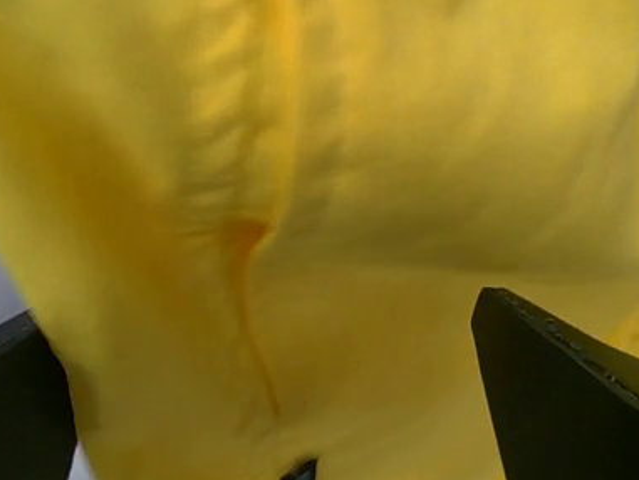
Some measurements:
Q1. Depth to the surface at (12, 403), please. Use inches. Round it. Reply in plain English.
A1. About 4 inches from the camera.

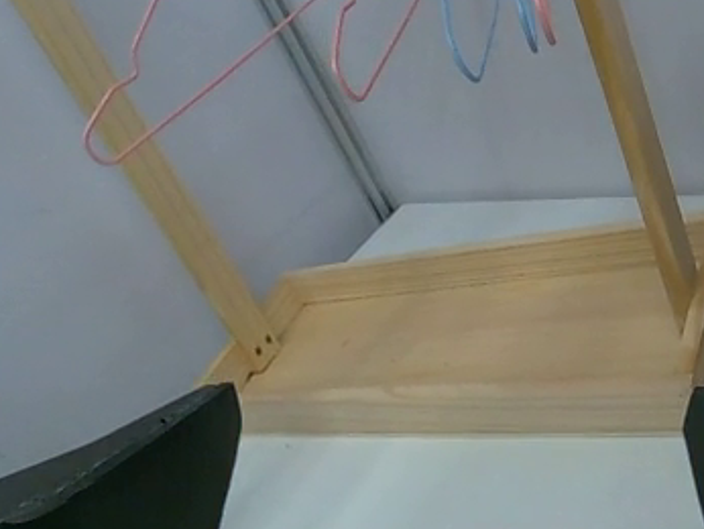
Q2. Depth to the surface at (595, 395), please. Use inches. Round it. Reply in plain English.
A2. About 24 inches from the camera.

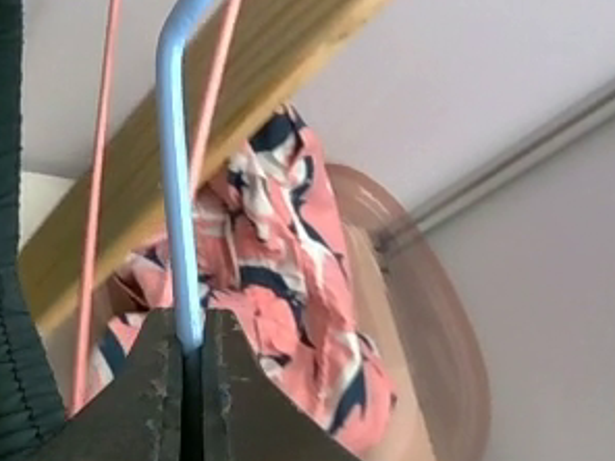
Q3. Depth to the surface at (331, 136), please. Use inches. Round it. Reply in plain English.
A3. About 33 inches from the camera.

